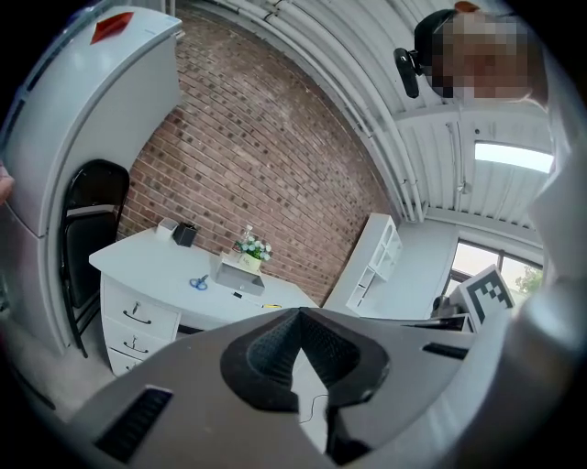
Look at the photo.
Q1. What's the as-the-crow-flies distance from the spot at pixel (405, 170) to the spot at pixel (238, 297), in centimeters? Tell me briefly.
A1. About 226.5 centimetres, straight-line.

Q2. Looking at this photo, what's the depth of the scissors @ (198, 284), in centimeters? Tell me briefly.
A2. Maybe 45.6 centimetres.

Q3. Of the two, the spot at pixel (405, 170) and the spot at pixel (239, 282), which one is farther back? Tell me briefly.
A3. The spot at pixel (405, 170) is farther.

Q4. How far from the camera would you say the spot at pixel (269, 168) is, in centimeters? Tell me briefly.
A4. 95.8 centimetres or so.

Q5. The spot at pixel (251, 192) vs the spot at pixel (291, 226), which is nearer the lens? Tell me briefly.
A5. The spot at pixel (251, 192), I think.

